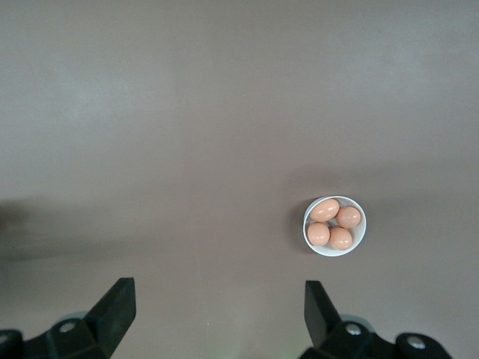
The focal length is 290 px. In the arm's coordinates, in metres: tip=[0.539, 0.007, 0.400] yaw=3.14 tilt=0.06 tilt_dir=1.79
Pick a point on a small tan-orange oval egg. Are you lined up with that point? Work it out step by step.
Small tan-orange oval egg: pixel (325, 211)
Spot straight below the gripper: (230, 175)
Gap right in the picture ≈ 0.174 m
Gap up in the picture ≈ -0.065 m
Picture right, in the arm's axes = (cos(yaw), sin(yaw)) = (cos(3.14), sin(3.14)) = (-1.000, 0.002)
Picture up, in the arm's axes = (-sin(yaw), cos(yaw)) = (-0.002, -1.000)
Move = gap right × picture right + gap up × picture up = 0.174 × (-1.000, 0.002) + (-0.065) × (-0.002, -1.000) = (-0.174, 0.065) m
Goal = tip + move = (0.539, 0.007) + (-0.174, 0.065) = (0.365, 0.072) m
Distance to move = √((-0.174)² + 0.065²) = 0.186 m
Lined up (within 0.02 m)? 0.186 ≥ 0.02, so no
